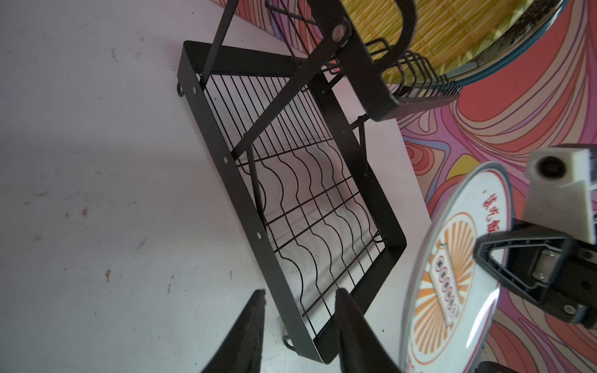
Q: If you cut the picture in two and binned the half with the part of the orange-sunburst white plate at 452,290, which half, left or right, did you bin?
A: right
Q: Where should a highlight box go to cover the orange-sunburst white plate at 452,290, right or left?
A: right
